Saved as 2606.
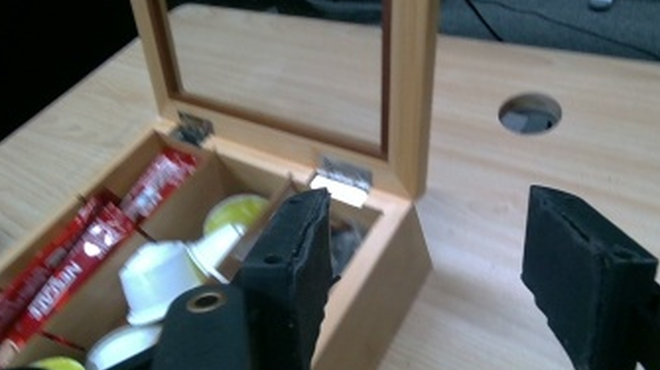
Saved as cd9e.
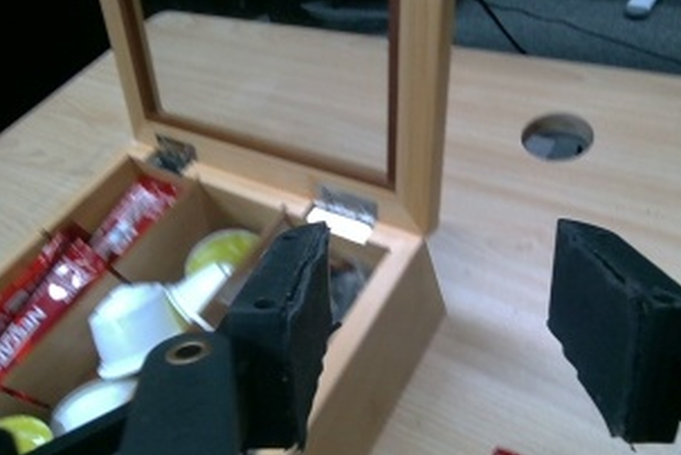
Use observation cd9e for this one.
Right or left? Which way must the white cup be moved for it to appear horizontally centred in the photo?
right
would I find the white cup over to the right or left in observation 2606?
left
